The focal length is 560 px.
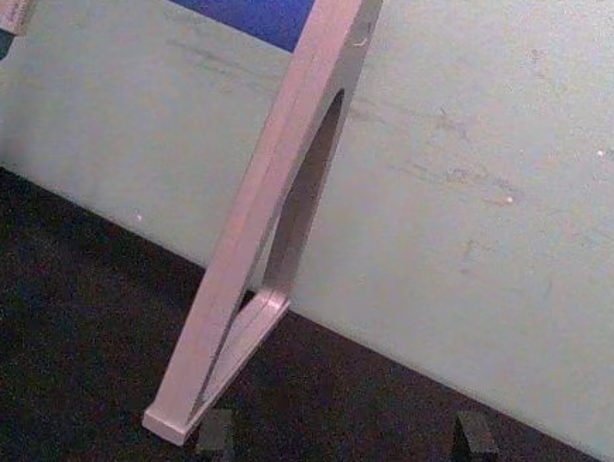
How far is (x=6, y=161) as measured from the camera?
1.633 ft

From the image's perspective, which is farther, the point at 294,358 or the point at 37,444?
the point at 294,358

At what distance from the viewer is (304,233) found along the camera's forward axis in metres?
0.385

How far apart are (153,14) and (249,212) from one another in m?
0.227

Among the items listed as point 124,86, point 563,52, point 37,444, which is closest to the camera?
point 37,444

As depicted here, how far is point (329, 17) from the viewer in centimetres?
25.5

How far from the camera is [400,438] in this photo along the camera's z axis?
358 mm

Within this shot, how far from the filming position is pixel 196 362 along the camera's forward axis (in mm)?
291

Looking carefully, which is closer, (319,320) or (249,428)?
(249,428)

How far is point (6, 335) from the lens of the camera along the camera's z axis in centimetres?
32.8

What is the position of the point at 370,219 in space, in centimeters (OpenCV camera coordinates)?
(4.7, -0.8, 41.4)

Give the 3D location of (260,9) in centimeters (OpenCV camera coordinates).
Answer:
(-2.2, -10.5, 26.8)

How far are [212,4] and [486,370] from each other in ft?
1.052

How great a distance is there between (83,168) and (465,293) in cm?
33.1

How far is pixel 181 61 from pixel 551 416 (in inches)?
15.35

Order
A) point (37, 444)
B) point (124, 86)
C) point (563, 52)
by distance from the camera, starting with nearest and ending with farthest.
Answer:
point (37, 444), point (563, 52), point (124, 86)

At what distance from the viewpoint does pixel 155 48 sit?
42.6cm

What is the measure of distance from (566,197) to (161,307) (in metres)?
0.290

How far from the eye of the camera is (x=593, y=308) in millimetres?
385

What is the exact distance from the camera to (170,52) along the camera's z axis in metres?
0.424

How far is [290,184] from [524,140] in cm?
18.2

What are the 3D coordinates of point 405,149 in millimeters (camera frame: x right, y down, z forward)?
(70, -57, 392)

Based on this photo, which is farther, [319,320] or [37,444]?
[319,320]
